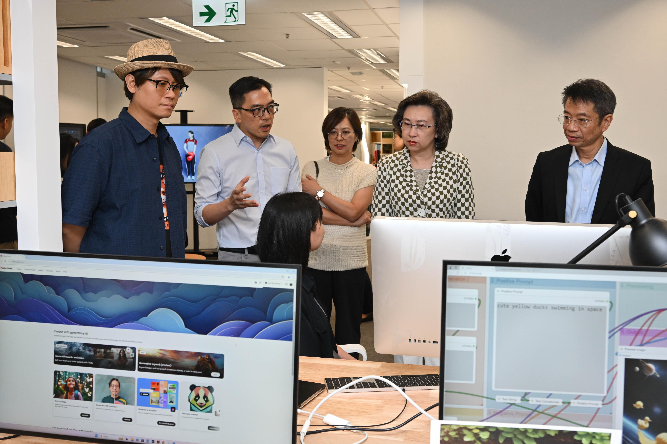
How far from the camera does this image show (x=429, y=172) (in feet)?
8.58

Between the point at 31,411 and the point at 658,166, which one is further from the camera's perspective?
the point at 658,166

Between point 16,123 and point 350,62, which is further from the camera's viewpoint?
point 350,62

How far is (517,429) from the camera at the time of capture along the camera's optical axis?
97cm

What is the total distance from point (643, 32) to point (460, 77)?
1580 millimetres

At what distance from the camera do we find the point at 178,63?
2.32 m

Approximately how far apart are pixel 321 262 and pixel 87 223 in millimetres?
1496

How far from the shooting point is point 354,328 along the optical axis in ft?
11.0

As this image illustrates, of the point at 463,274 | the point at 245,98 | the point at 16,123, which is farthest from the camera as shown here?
the point at 245,98

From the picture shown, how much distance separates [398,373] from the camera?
169cm

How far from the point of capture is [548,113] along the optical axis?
16.3 ft

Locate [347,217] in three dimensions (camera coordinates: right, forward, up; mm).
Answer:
(84, 3273, 27)

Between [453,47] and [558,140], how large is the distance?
4.28 feet

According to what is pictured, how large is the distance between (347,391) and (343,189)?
6.60ft

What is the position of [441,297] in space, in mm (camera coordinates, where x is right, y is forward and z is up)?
(220, 1110, -154)

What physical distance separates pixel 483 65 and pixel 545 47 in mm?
558

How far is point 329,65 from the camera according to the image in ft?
32.8

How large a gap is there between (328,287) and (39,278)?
2318mm

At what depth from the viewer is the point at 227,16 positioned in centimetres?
560

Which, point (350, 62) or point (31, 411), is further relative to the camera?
point (350, 62)

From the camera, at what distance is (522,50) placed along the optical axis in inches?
196

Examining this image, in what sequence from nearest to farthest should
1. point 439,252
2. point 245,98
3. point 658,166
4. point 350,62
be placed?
point 439,252, point 245,98, point 658,166, point 350,62

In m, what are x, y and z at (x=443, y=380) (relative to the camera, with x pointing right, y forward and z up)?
(0.20, 1.01, -0.29)
